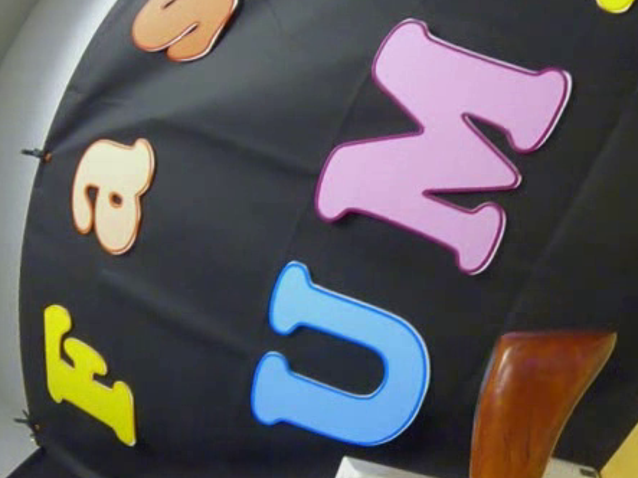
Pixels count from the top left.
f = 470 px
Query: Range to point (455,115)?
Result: 63.9 centimeters, roughly.
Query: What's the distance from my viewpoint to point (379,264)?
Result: 71.0 centimeters.
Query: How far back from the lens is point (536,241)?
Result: Approximately 61.5 centimeters.
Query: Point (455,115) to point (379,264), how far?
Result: Looks like 27.9 centimeters.
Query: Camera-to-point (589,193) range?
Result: 57.7 centimeters or so.
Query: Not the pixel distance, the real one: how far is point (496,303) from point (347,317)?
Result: About 23.9 centimeters, straight-line.
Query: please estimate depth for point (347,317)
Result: That's 73.5 centimeters.
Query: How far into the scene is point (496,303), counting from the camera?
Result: Approximately 64.6 centimeters.
